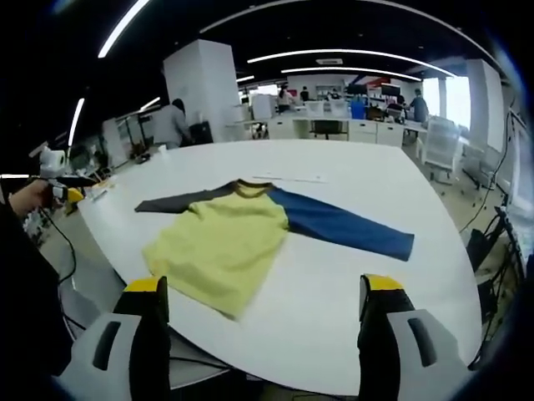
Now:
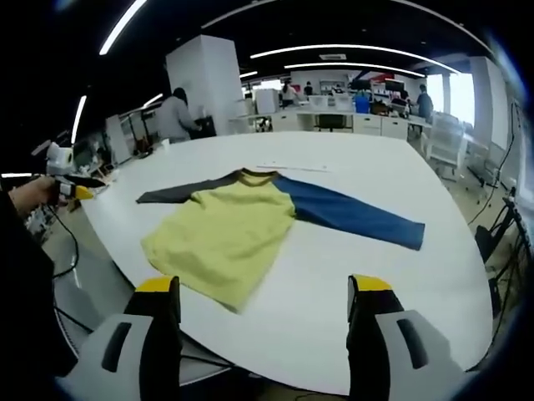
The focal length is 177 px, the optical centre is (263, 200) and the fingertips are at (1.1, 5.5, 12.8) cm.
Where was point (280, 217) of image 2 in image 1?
[274, 230]
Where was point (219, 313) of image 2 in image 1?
[218, 321]
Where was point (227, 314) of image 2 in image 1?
[226, 322]
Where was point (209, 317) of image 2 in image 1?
[209, 324]
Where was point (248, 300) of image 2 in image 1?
[245, 309]
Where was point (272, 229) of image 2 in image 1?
[266, 241]
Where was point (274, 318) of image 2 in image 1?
[270, 326]
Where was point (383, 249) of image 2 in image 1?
[373, 260]
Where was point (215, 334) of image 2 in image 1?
[215, 340]
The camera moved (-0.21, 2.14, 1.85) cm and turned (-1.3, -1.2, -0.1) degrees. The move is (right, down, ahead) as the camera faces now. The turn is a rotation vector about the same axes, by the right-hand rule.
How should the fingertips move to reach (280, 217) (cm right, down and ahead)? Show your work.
In image 1: (274, 230)
Lens distortion: small
Without the rotation = (274, 230) rotated by (1.3, 1.2, 0.1) degrees = (278, 226)
Shift in y = 226 - 217 = 9 px, too small to triangulate
Depth ~ 38.2 cm
Right of the camera = (x - centre x) * depth / focal length = (280 - 263) * 38.2 / 177 = 3.7 cm
Down from the camera = (y - centre y) * depth / focal length = (217 - 200) * 38.2 / 177 = 3.7 cm
From the fingertips = (right, down, depth) - fingertips = (3.7, 3.7, 38.2) - (1.1, 5.5, 12.8) = (2.6, -1.8, 25.4) cm
Between the fingers? no
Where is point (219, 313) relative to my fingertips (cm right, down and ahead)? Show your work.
In image 1: (218, 321)
Lens distortion: too large to triangulate
Depth ~ 22.3 cm
Right of the camera ~ -6.8 cm
Down from the camera ~ 17.1 cm
From the fingertips = (right, down, depth) - fingertips = (-6.8, 17.1, 22.3) - (1.1, 5.5, 12.8) = (-7.9, 11.6, 9.5) cm
Between the fingers? no
